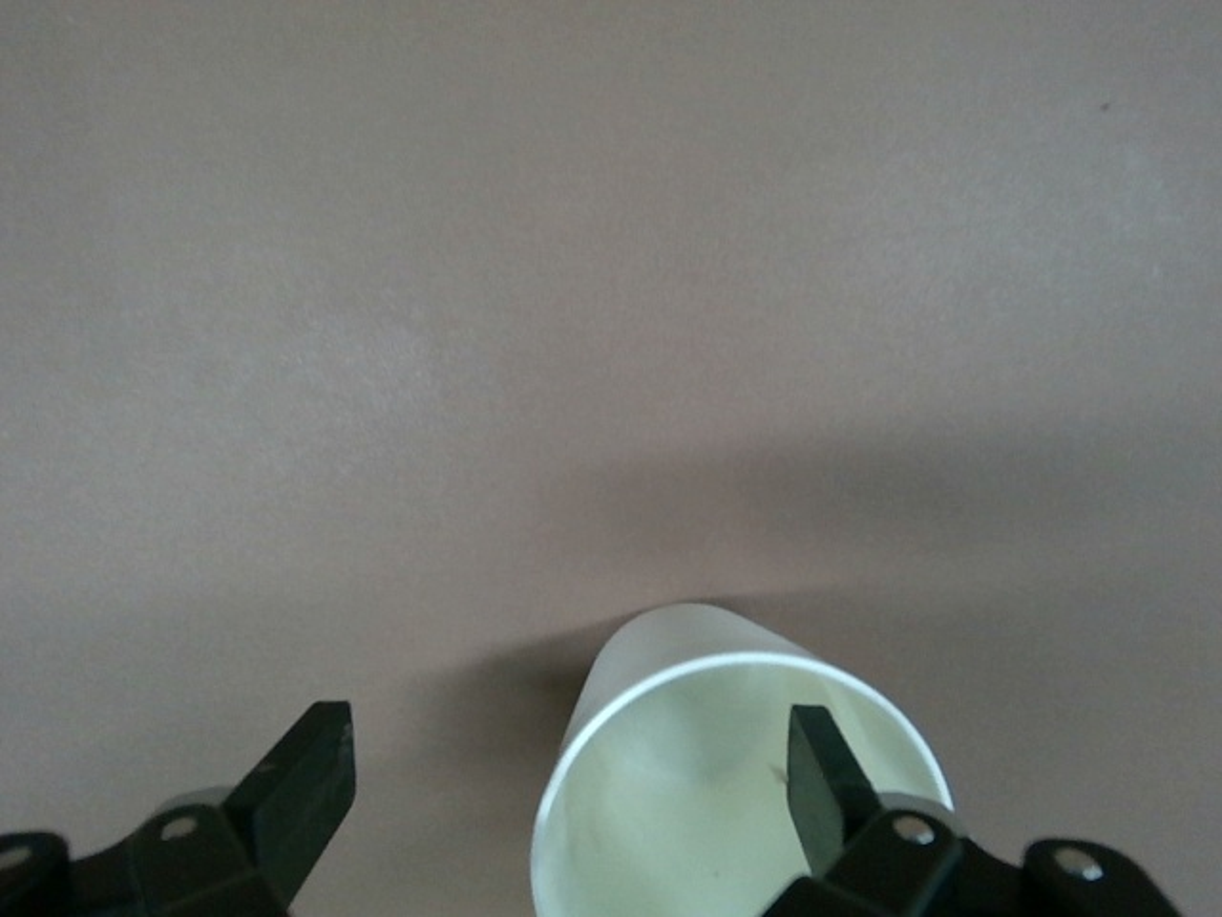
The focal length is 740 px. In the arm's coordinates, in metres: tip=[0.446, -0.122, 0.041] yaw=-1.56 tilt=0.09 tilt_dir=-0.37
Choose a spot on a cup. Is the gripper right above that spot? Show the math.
Cup: pixel (663, 810)
Going straight down, the gripper lands at: (570, 746)
Gap right in the image ≈ 0.024 m
Gap up in the image ≈ -0.034 m
Image right, in the arm's axes = (cos(yaw), sin(yaw)) = (cos(-1.56), sin(-1.56)) = (0.011, -1.000)
Image up, in the arm's axes = (-sin(yaw), cos(yaw)) = (1.000, 0.011)
Move = gap right × image right + gap up × image up = 0.024 × (0.011, -1.000) + (-0.034) × (1.000, 0.011) = (-0.034, -0.024) m
Goal = tip + move = (0.446, -0.122) + (-0.034, -0.024) = (0.412, -0.146) m
Length of the move = √((-0.034)² + (-0.024)²) = 0.042 m
Lined up (within 0.02 m)? 0.042 ≥ 0.02, so no
